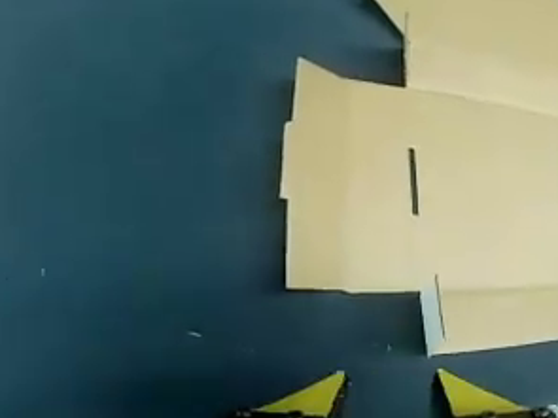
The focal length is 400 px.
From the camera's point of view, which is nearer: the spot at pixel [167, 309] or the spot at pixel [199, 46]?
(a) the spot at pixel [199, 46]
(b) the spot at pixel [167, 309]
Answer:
(b)
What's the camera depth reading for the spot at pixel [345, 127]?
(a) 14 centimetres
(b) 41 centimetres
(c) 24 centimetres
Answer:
(c)
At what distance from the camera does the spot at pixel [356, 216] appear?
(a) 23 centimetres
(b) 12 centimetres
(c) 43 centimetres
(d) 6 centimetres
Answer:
(a)
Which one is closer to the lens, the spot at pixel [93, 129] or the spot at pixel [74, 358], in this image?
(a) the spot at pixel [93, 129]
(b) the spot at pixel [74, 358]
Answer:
(b)
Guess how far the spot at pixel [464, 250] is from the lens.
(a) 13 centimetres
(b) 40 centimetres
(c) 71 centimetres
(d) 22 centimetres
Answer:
(d)
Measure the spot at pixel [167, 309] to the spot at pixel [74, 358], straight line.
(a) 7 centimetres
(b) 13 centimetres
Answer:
(a)
